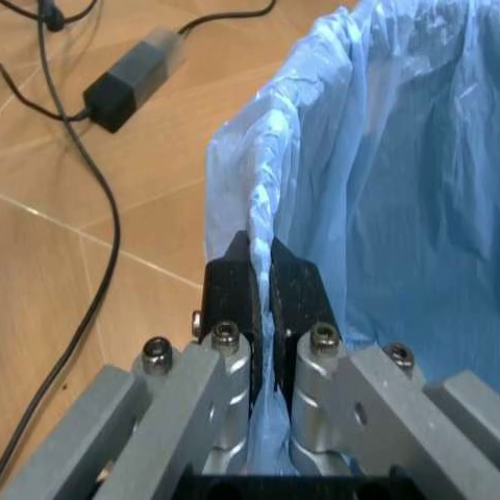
Estimate depth: the black power brick. Round it. Answer: About 48 centimetres.
How long does the black power brick measure from end to end? Round it. Answer: 18 centimetres or so.
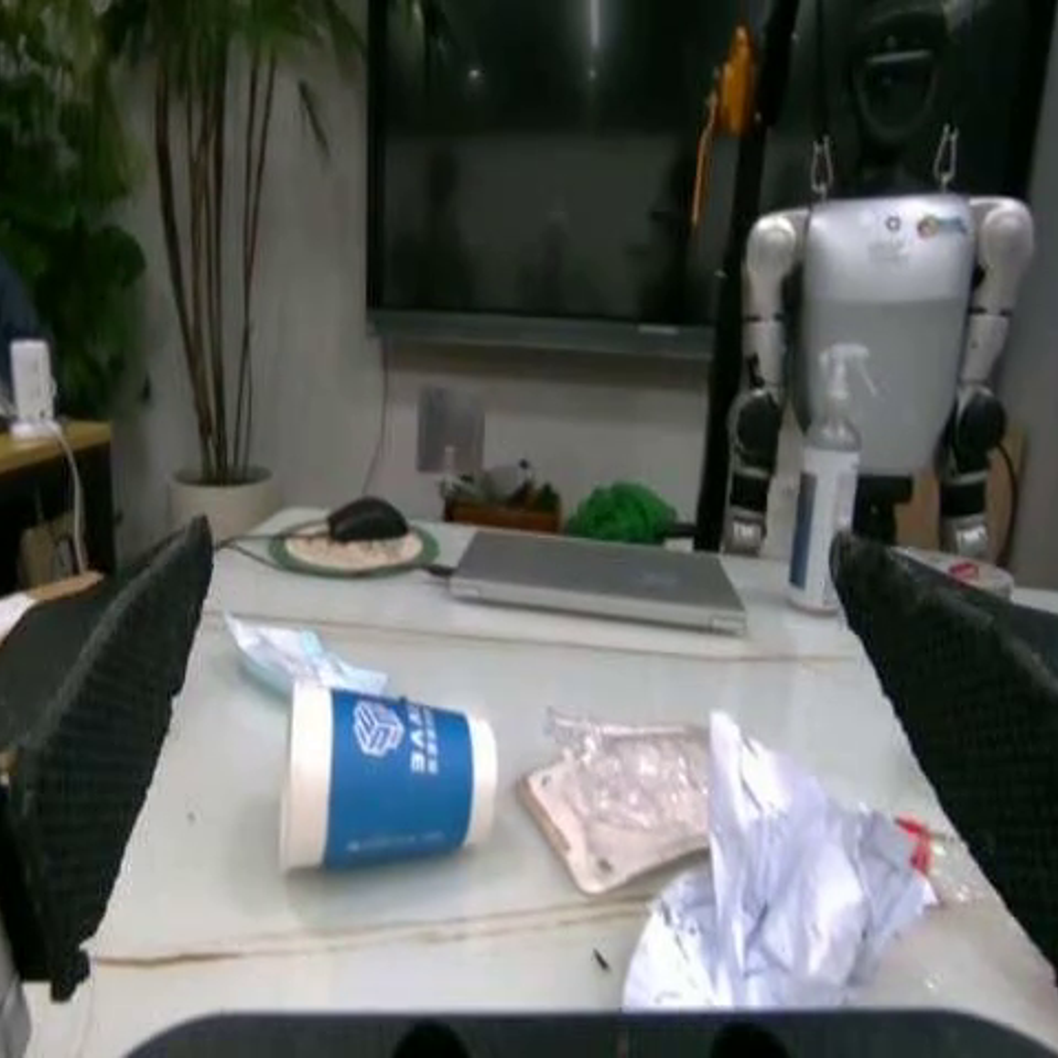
Estimate depth: the cup. Round it. Answer: About 40 centimetres.
How long does the cup measure from end to end? Round it. Answer: 12 centimetres or so.
